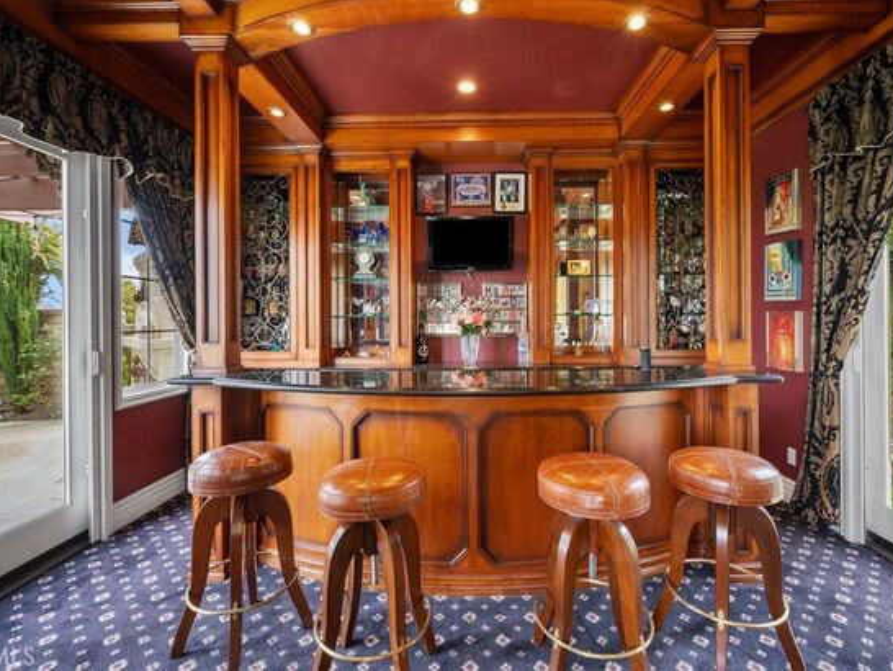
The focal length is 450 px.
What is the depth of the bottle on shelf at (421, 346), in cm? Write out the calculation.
Edge pixels: (421, 324), (421, 364)
Real size ≈ 36.8 cm
Size in the image = 364 - 324 = 40 px
Depth = focal length · real size / size in the image = 450 · 36.8 / 40 = 414.0 cm
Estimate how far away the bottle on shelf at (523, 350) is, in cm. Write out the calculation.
Edge pixels: (522, 328), (523, 366)
Real size ≈ 33.8 cm
Size in the image = √((523 - 522)² + (366 - 328)²) = 38 px
Depth = focal length · real size / size in the image = 450 · 33.8 / 38 = 400.3 cm
